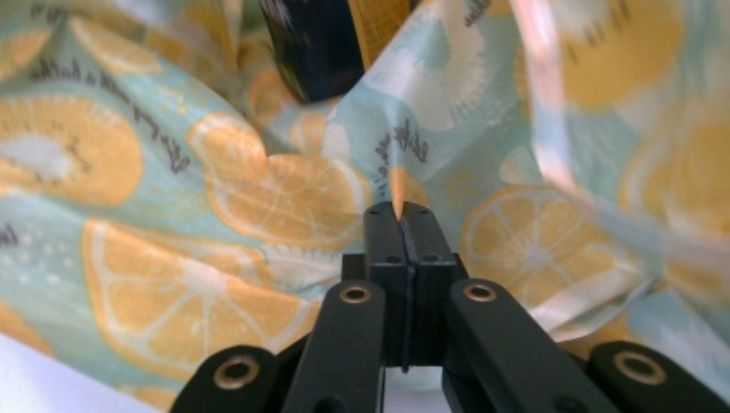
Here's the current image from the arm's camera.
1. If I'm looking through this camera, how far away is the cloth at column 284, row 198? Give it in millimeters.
about 116 mm
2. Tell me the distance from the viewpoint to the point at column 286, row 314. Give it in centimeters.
about 11.3 cm
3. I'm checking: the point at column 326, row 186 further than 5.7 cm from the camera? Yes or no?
yes
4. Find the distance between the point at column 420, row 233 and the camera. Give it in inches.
about 3.4 in
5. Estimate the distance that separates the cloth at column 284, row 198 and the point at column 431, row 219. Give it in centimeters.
about 4.7 cm
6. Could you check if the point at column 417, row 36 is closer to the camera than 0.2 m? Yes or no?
yes
